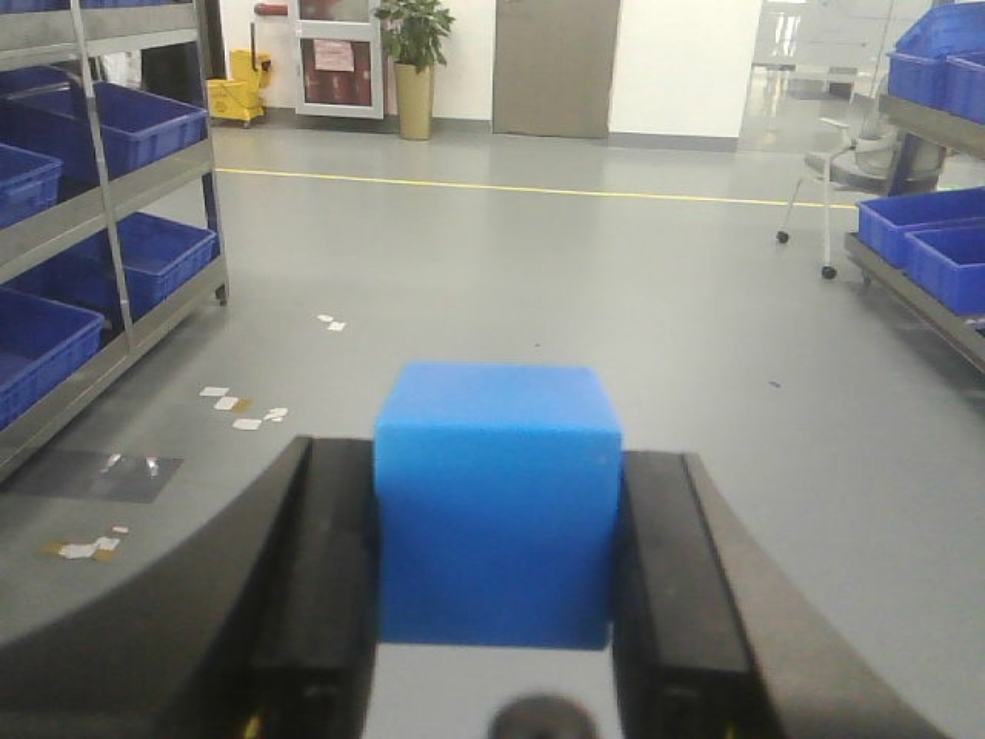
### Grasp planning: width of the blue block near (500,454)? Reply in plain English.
Looks like 31 mm.

